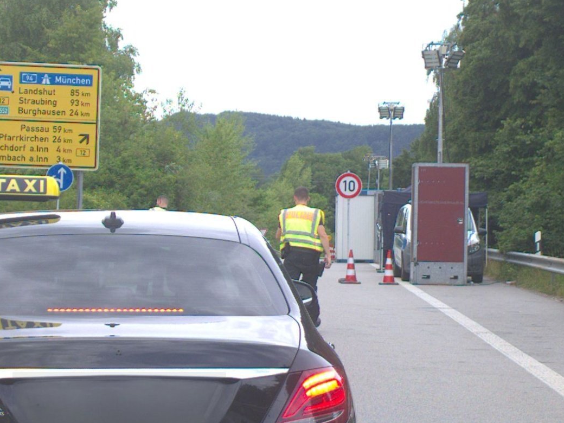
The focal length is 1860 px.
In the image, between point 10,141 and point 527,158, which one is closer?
point 10,141

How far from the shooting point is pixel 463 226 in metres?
41.4

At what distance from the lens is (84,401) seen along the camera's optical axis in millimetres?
6176

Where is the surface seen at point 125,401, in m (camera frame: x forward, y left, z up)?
(6.19, 0.52, -0.63)

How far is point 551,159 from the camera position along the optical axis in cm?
5716

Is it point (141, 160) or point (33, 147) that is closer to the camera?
point (33, 147)

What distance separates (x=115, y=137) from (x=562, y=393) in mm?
37354

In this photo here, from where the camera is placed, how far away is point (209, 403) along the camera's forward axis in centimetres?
632

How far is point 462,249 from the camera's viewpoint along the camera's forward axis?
41416mm

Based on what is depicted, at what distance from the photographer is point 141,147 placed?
202 ft

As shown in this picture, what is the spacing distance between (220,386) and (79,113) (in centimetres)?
4615

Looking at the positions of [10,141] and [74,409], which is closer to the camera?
[74,409]

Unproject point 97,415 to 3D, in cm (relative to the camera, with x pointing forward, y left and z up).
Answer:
(607, 60, -66)

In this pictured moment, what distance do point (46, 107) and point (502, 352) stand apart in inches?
1307

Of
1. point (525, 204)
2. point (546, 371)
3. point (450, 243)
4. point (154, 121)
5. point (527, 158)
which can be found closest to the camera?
point (546, 371)

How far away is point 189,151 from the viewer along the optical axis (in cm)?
6369

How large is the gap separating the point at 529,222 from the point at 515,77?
1279 centimetres

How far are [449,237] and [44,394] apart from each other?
35634 millimetres

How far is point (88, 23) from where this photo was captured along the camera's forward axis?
79599 mm

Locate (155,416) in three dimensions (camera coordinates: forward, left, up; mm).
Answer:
(6268, 425, -689)

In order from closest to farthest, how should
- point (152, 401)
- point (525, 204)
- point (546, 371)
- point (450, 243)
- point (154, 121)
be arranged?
point (152, 401) → point (546, 371) → point (450, 243) → point (525, 204) → point (154, 121)

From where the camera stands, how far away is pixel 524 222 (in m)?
48.0

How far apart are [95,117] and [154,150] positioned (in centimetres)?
944
